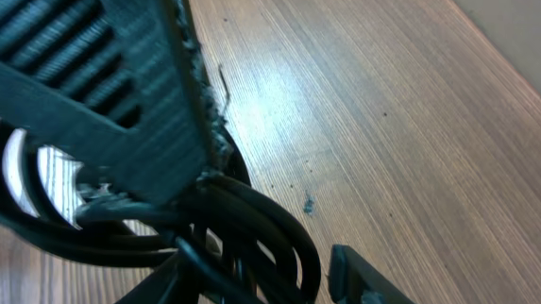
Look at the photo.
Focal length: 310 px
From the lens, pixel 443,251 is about 31.5 cm away.
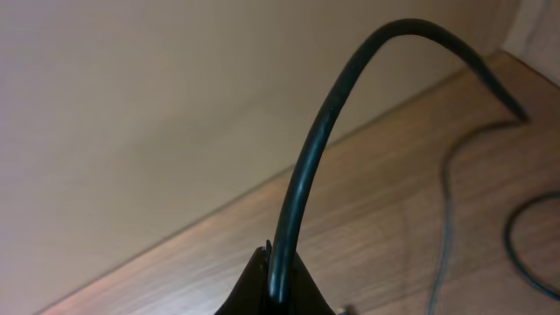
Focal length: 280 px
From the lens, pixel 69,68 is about 25.3 cm away.
